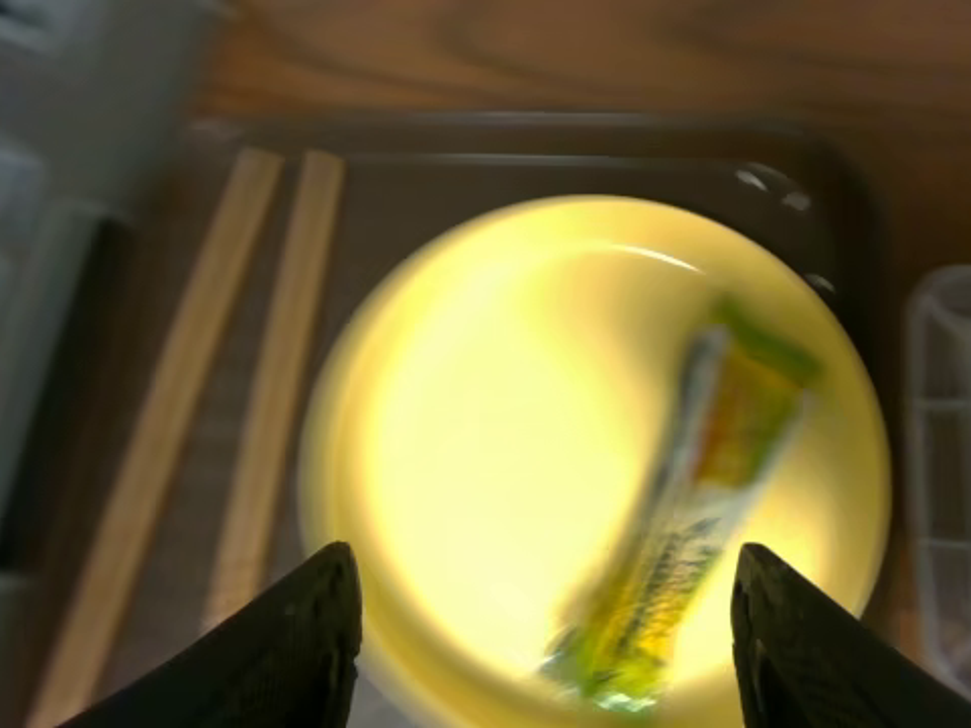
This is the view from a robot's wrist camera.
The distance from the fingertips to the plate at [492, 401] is 15 cm.
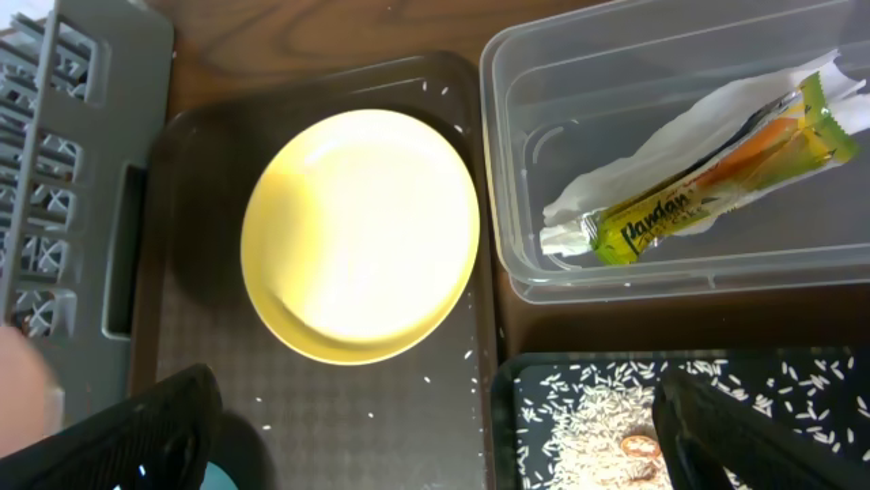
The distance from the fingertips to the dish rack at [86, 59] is 44 cm.
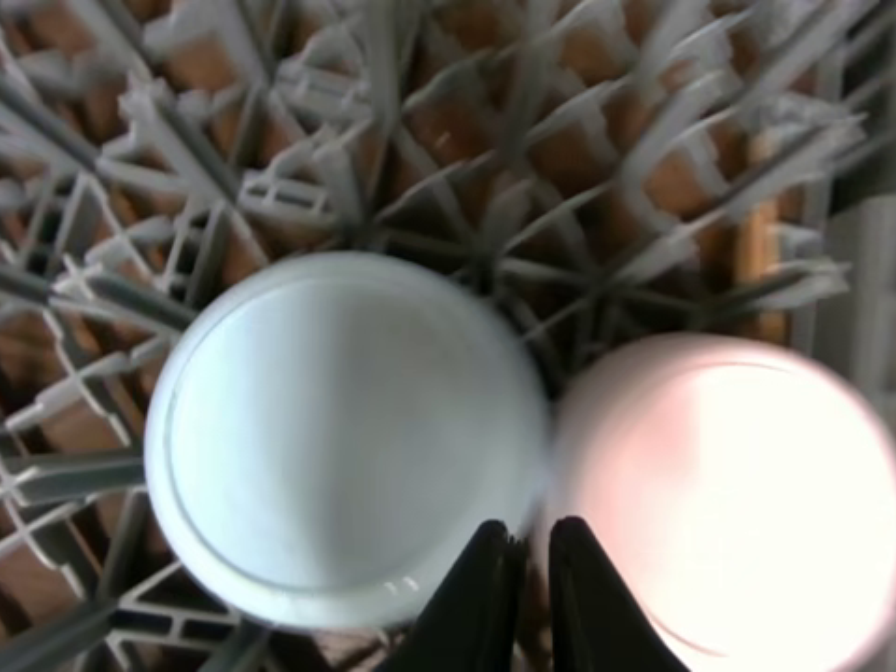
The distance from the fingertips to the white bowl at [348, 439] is 7 cm.
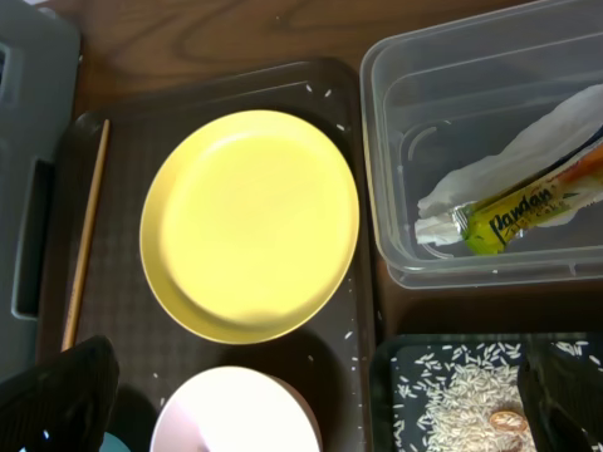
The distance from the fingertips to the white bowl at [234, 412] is 24 cm.
